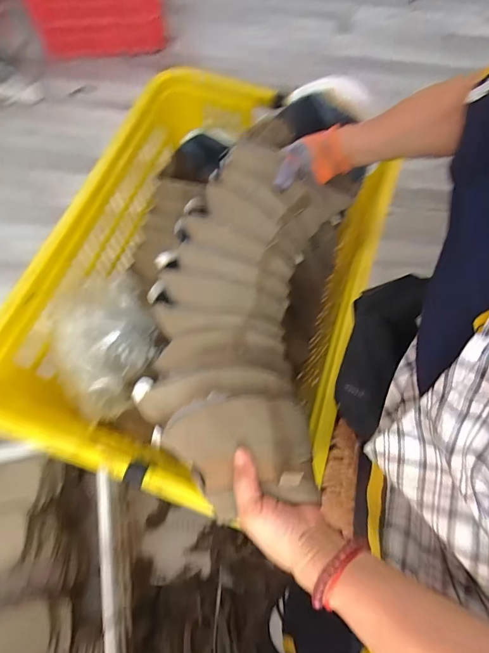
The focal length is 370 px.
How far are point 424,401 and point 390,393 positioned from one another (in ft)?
0.252

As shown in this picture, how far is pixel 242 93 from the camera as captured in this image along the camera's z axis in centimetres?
75.8

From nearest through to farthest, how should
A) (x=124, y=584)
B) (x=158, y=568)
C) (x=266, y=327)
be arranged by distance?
(x=266, y=327), (x=124, y=584), (x=158, y=568)

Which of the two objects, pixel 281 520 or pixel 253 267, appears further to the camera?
pixel 253 267

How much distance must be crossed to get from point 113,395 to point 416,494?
0.445 m

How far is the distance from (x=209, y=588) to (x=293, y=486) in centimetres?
51.6

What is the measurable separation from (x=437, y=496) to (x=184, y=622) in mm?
610

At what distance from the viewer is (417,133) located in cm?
44.9

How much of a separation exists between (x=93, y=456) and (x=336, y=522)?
32.8 centimetres

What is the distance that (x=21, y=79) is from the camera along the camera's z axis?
1297 millimetres

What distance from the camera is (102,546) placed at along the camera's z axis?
631 millimetres

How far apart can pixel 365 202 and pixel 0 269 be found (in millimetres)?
919

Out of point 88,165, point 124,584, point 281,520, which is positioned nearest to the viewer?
point 281,520

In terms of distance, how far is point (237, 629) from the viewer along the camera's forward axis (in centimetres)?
69.3

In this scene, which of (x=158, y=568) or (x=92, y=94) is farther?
(x=92, y=94)

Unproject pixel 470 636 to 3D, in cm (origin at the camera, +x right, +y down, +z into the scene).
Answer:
(15.4, 21.1, 25.4)

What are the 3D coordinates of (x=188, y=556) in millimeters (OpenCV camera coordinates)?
(-113, 462, 754)

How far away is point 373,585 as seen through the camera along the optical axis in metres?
0.294

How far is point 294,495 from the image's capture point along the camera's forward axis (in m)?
0.360

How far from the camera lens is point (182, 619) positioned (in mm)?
679

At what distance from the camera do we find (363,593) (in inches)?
11.46

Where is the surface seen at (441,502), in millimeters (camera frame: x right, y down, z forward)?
(155, 138, 295)
